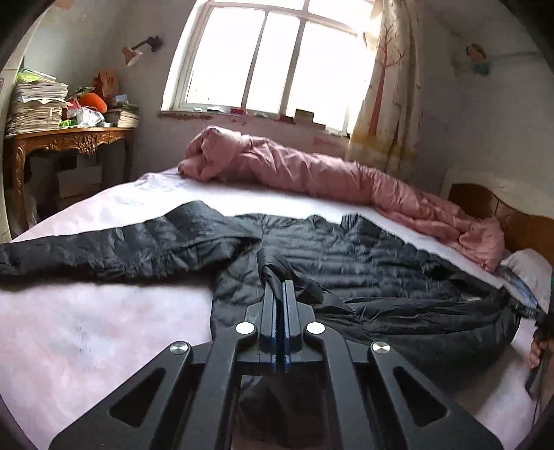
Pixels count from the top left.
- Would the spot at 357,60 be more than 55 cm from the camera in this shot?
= Yes.
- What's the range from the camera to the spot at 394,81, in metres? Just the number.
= 0.910
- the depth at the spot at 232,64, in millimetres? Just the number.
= 1117
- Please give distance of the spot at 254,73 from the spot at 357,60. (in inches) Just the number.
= 30.1
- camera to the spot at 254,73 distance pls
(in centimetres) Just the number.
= 115.8
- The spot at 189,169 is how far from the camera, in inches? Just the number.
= 32.9
